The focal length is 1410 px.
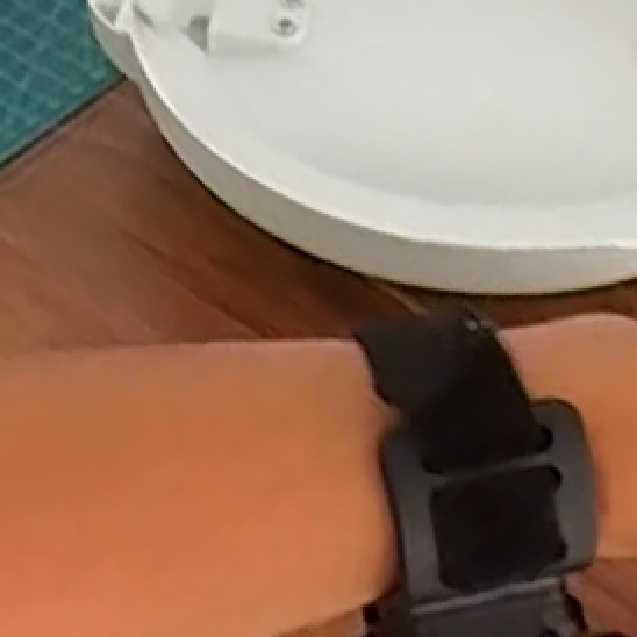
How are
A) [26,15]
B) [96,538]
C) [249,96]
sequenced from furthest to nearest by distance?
[26,15], [249,96], [96,538]

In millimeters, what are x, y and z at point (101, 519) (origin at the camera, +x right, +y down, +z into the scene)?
(-34, 32, 222)

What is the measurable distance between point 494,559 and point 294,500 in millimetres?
38

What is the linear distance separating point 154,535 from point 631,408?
83mm

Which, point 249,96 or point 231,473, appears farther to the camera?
point 249,96

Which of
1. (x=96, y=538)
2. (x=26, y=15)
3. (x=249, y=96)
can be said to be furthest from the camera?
(x=26, y=15)

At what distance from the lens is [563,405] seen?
0.24m

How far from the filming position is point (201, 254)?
423 millimetres

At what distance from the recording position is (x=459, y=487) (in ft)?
0.78

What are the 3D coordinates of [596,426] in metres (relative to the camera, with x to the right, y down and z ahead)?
(0.047, 0.018, 0.242)

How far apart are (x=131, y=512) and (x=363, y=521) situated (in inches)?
1.62

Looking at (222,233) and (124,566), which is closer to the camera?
(124,566)

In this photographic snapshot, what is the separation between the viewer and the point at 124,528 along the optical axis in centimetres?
22.2

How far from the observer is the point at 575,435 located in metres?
0.24

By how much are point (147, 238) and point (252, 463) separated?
0.21 meters

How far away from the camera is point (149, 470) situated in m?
0.23

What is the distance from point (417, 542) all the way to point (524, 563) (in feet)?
0.07

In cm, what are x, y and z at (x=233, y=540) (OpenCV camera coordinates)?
(-1.4, 3.6, 22.7)

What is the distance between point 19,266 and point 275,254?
8.2 centimetres

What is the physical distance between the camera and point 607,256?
35.1cm

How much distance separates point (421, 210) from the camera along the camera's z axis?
0.39m

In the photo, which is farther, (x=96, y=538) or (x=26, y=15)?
(x=26, y=15)

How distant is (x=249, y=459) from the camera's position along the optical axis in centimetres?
22.9
